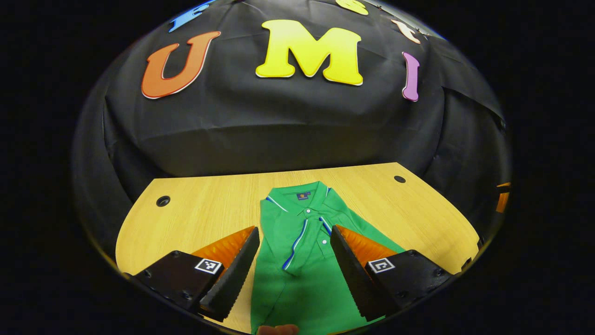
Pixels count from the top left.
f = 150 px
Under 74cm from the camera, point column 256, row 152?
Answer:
Yep
